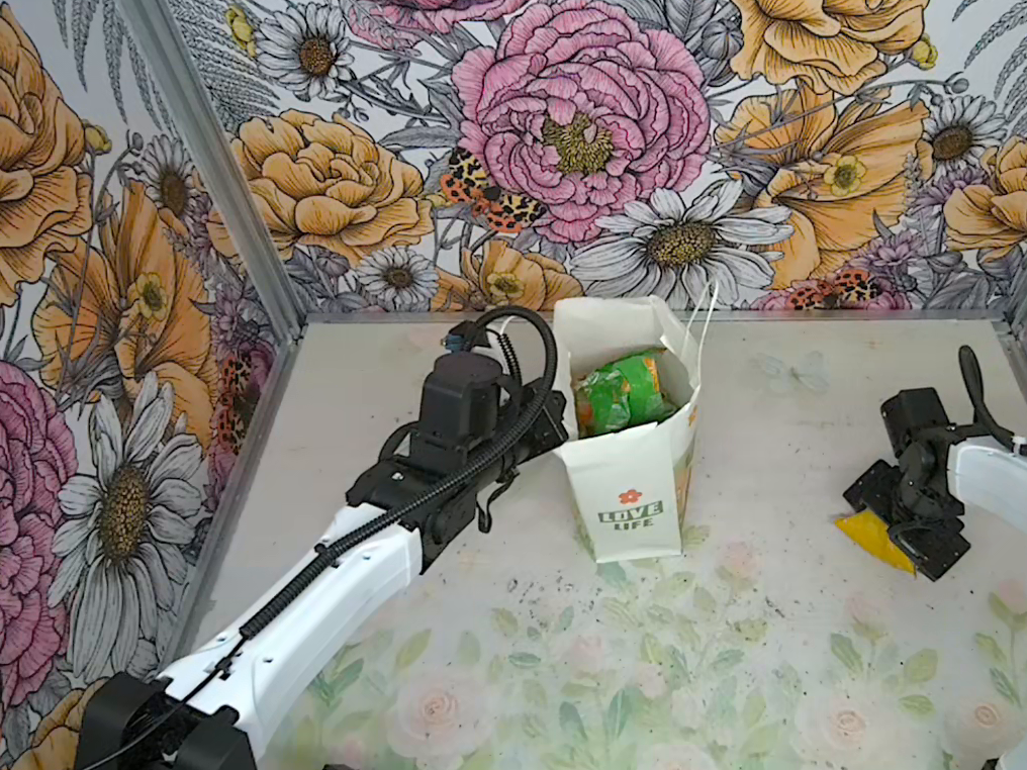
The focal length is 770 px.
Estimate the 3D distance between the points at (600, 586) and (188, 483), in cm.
55.0
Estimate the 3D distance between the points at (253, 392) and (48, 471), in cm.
44.1
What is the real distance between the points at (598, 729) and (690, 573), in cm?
21.4
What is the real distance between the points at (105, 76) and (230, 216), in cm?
26.1
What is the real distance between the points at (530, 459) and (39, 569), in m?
0.484
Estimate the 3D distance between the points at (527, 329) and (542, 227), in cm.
51.7
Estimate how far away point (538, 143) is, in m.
1.042
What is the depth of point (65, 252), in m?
0.771
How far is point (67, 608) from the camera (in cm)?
77.9
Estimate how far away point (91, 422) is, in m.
0.813
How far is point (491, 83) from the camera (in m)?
0.977
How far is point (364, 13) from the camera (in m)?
0.910
